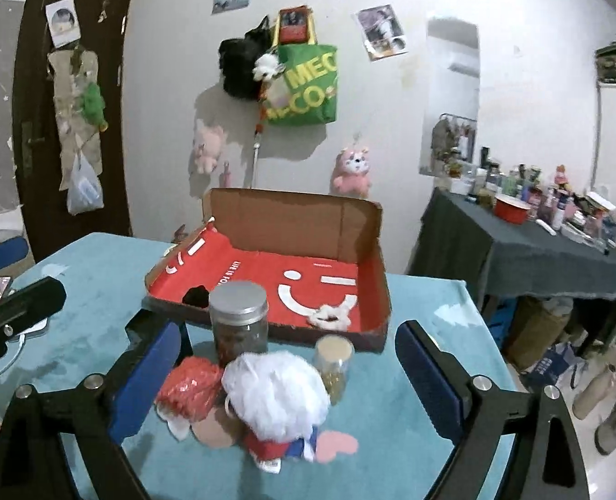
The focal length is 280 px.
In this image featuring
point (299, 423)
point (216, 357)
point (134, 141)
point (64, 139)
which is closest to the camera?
point (299, 423)

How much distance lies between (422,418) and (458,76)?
1441 mm

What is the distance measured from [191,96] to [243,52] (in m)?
0.476

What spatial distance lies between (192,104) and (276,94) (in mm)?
549

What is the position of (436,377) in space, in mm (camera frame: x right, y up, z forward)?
(41, -40, 76)

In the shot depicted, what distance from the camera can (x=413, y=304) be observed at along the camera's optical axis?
1.555ft

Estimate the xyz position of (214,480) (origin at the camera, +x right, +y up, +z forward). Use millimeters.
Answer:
(-80, -214, 186)

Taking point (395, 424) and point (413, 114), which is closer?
point (395, 424)

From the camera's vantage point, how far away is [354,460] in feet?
0.723

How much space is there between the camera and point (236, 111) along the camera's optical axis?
4.202ft

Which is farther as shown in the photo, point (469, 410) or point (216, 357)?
point (216, 357)

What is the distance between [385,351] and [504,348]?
1271mm

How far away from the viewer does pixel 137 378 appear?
2.71 inches

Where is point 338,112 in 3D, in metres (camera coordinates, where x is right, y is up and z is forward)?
(0.154, 0.652, 1.231)

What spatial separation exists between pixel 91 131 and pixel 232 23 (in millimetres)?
945

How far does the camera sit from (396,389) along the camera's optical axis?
1.004 feet

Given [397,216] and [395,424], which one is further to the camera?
[397,216]

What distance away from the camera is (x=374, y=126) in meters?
1.234

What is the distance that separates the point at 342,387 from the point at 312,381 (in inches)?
2.82

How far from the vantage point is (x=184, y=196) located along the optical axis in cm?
151.9

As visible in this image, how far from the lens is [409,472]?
0.202 metres

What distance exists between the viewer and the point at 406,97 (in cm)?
115.1

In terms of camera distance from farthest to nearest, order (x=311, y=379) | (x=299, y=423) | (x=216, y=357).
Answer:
1. (x=216, y=357)
2. (x=311, y=379)
3. (x=299, y=423)
